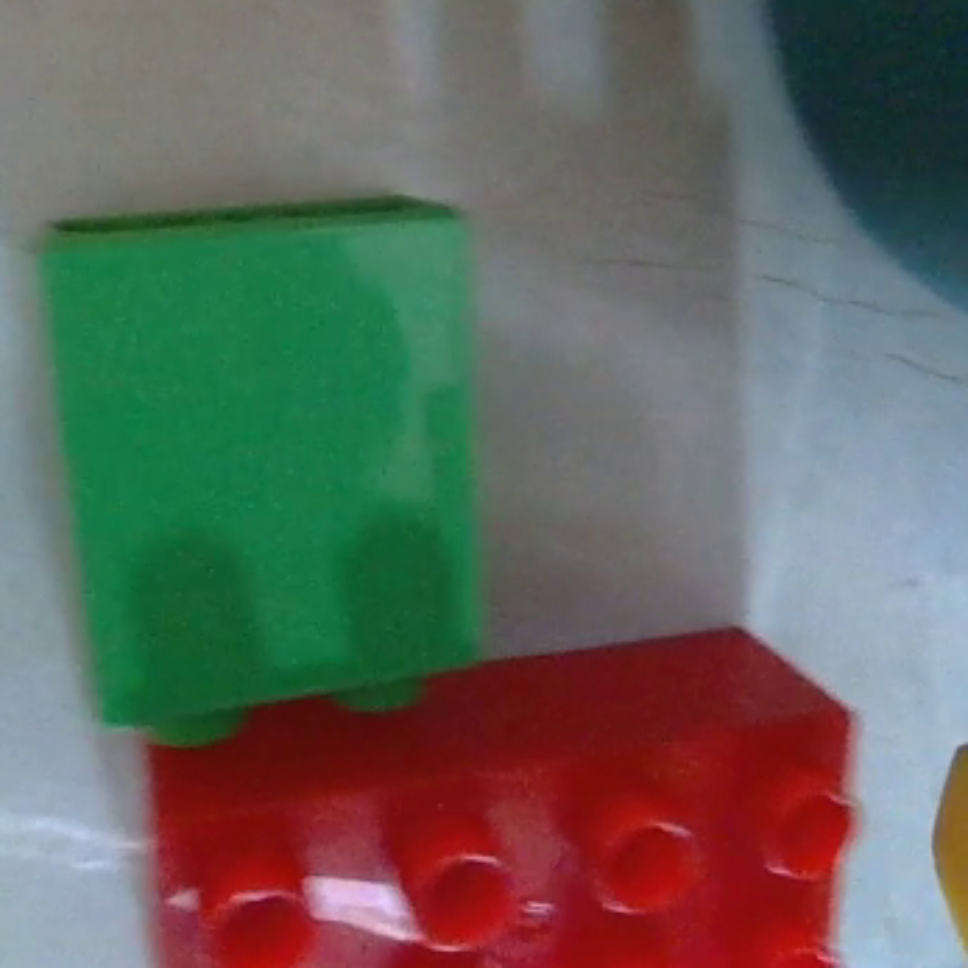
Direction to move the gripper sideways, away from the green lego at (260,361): right.
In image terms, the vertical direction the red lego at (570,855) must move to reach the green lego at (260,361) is up.
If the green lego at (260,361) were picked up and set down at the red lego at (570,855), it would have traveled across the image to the right.
